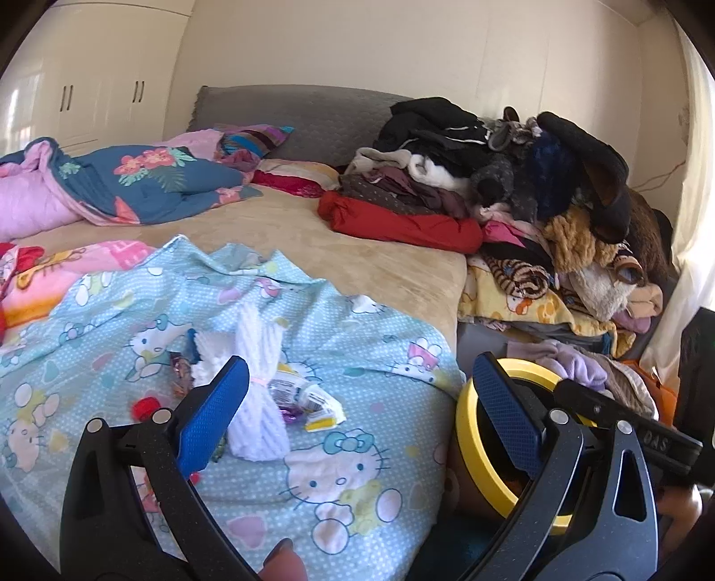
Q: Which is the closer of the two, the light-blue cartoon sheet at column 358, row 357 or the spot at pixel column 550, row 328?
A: the light-blue cartoon sheet at column 358, row 357
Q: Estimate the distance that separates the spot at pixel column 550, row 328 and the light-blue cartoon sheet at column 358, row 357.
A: 782 millimeters
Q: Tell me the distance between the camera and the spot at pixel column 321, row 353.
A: 334 millimeters
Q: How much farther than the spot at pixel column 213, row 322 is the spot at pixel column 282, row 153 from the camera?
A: 1139 millimeters
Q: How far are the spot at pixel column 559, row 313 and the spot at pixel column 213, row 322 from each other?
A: 959 millimeters
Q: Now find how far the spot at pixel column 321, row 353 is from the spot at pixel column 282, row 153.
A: 1464 millimeters
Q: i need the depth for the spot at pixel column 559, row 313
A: 737 millimeters
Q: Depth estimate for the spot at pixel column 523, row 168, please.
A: 771 millimeters
